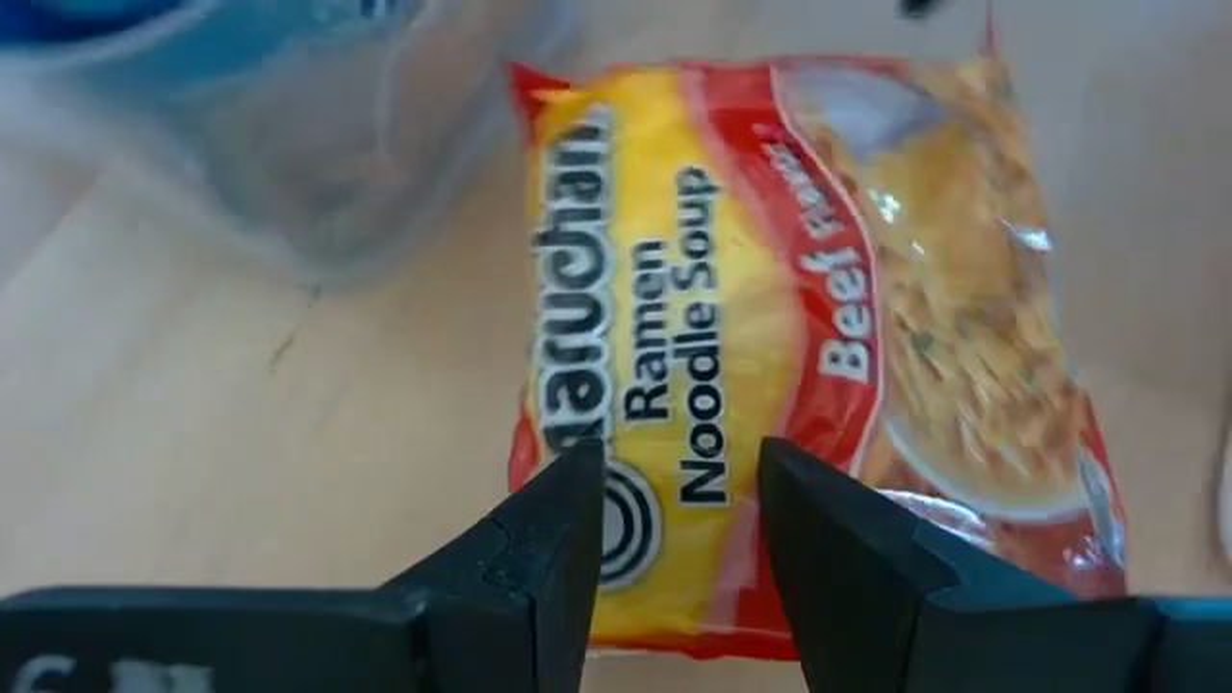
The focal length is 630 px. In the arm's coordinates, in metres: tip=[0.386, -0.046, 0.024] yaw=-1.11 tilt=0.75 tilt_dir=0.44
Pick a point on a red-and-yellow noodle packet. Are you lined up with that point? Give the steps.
Red-and-yellow noodle packet: pixel (790, 224)
Where the gripper would land if it went straight down: (679, 461)
Gap right in the picture ≈ 0.023 m
Gap up in the picture ≈ 0.046 m
Picture right, in the arm's axes = (cos(yaw), sin(yaw)) = (cos(-1.11), sin(-1.11)) = (0.445, -0.896)
Picture up, in the arm's axes = (-sin(yaw), cos(yaw)) = (0.896, 0.445)
Move = gap right × picture right + gap up × picture up = 0.023 × (0.445, -0.896) + 0.046 × (0.896, 0.445) = (0.051, 0.000) m
Target = tip + move = (0.386, -0.046) + (0.051, 0.000) = (0.437, -0.046) m
Distance to move = √(0.051² + 0.000²) = 0.051 m
Lined up (within 0.02 m)? 0.051 ≥ 0.02, so no
